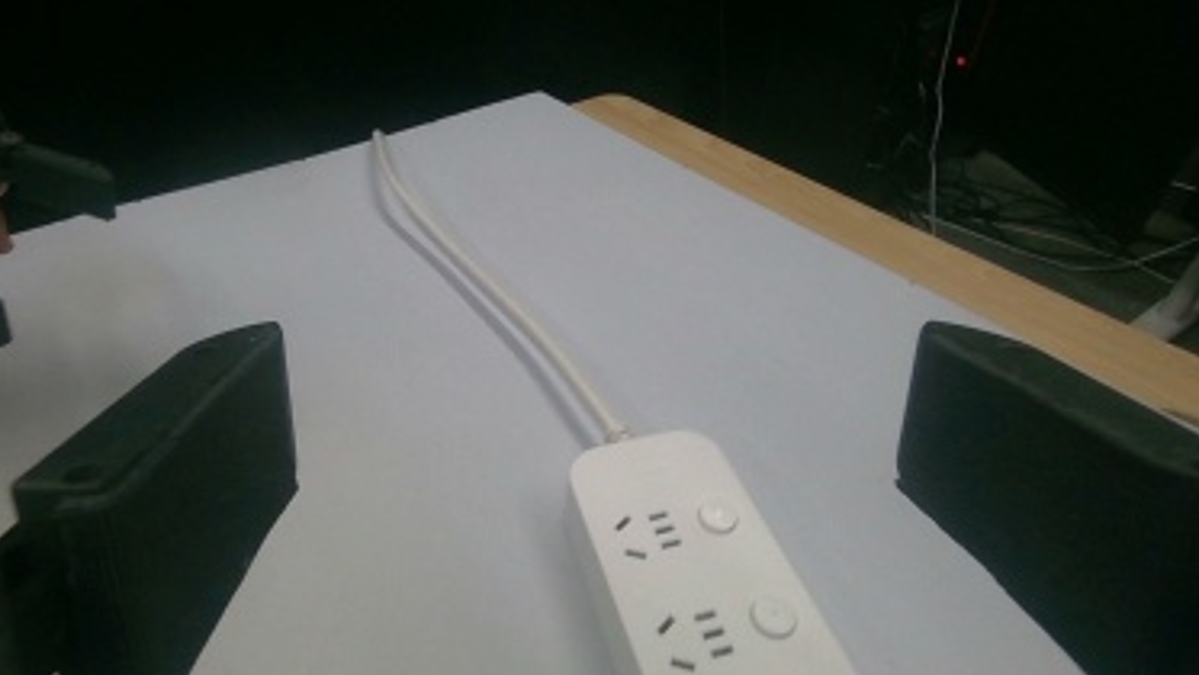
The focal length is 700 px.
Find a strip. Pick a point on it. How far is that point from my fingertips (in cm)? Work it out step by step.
Where the fingertips would meet: at (574, 348), depth ~ 11.2 cm
Strip: at (699, 589), depth ~ 24.3 cm
Forward = object depth - fingertip depth = 24.3 - 11.2 = 13.1 cm
Right of the fingertips ~ 5.4 cm
Down from the fingertips ~ 9.2 cm
Distance = sqrt(forward**2 + right**2 + down**2) = sqrt(13.1**2 + 5.4**2 + 9.2**2) = 16.9 cm
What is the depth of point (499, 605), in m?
0.271
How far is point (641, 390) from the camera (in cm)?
36.3
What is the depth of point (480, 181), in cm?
53.8
